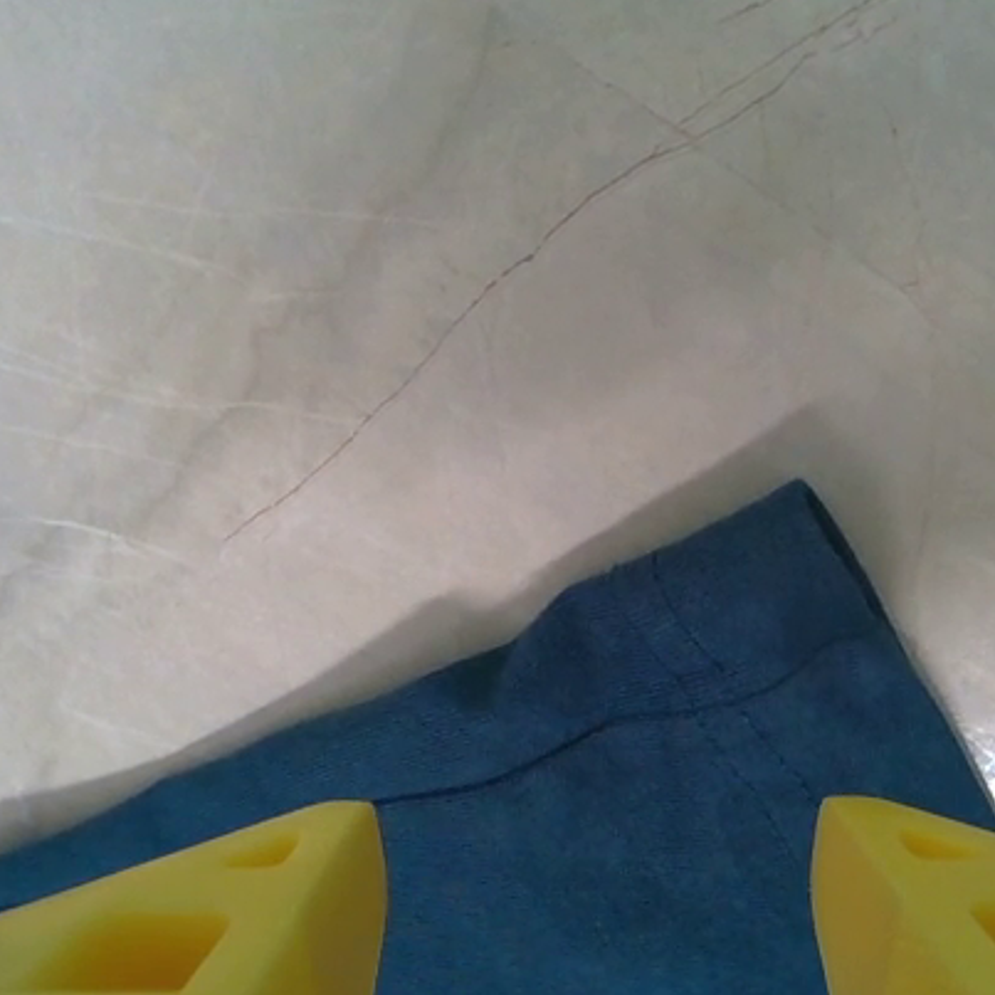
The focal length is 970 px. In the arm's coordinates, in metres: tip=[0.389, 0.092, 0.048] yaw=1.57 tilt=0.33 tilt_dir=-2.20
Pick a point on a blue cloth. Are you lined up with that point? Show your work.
Blue cloth: at (598, 791)
Where the gripper would land: (664, 686)
Gap right in the image ≈ -0.009 m
Gap up in the image ≈ -0.018 m
Image right, in the arm's axes = (cos(yaw), sin(yaw)) = (cos(1.57), sin(1.57)) = (0.001, 1.000)
Image up, in the arm's axes = (-sin(yaw), cos(yaw)) = (-1.000, 0.001)
Move = gap right × image right + gap up × image up = -0.009 × (0.001, 1.000) + (-0.018) × (-1.000, 0.001) = (0.018, -0.009) m
Target = tip + move = (0.389, 0.092) + (0.018, -0.009) = (0.407, 0.083) m
Distance to move = √(0.018² + (-0.009)²) = 0.02012 m
Lined up (within 0.02 m)? 0.02012 ≥ 0.02, so no
